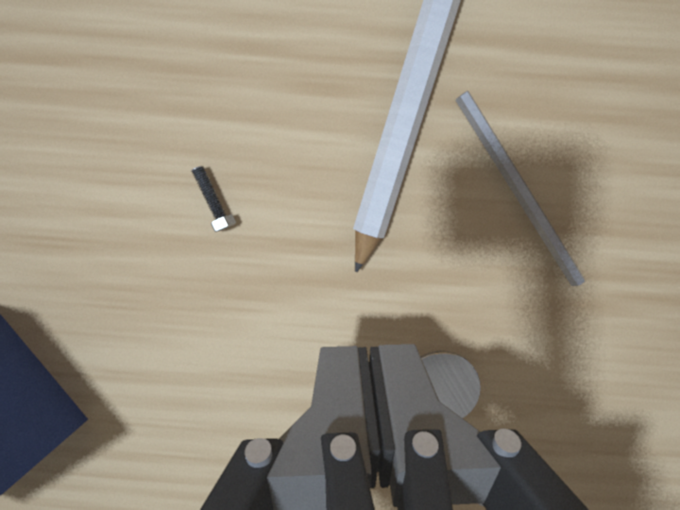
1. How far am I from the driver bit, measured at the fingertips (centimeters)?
6.5 cm away.
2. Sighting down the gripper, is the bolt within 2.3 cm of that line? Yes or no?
No
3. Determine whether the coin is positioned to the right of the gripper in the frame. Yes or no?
Yes
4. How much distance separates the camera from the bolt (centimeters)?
11.3 cm from the camera.
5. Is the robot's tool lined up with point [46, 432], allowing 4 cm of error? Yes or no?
No
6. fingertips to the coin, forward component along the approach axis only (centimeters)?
I'd say 1.2 cm.
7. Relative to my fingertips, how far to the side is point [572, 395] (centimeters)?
6.7 cm right to line up with point [572, 395].
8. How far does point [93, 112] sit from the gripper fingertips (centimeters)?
I'd put it at 10.6 cm.
